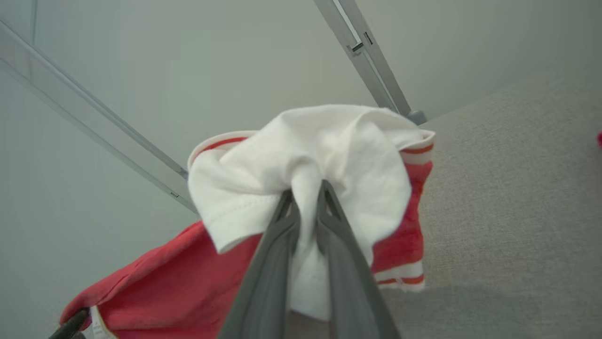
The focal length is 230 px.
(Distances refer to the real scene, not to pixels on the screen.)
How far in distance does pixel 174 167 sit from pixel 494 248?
4.042ft

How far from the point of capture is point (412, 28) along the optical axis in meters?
0.544

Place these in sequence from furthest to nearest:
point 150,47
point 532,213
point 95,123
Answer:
point 95,123
point 150,47
point 532,213

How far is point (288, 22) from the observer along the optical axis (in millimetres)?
605

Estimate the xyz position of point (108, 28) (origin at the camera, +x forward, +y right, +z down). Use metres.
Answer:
(0.748, -0.643, -0.472)

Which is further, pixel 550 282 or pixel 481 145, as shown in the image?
pixel 481 145

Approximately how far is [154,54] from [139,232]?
0.767 metres

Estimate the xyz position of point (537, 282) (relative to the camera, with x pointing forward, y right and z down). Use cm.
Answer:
(17.4, 18.9, 9.1)

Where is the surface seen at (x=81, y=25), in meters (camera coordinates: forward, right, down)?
(0.763, -0.763, -0.500)

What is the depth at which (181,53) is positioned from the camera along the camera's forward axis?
0.748 metres

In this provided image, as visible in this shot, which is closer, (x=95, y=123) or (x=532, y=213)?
(x=532, y=213)

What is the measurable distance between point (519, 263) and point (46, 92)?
1.454 meters

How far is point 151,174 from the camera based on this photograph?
1086 millimetres

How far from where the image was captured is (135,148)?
3.464 feet

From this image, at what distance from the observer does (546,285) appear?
0.170 meters

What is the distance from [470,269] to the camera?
210mm

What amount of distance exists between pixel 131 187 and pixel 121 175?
0.075 metres

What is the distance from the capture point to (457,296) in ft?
0.666

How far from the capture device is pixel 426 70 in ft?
1.965

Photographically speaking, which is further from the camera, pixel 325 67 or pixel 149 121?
pixel 149 121

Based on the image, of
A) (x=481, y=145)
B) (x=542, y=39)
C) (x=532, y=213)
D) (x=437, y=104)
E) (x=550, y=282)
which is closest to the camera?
(x=550, y=282)

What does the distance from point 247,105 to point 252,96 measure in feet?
0.145

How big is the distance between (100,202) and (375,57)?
124.5 cm
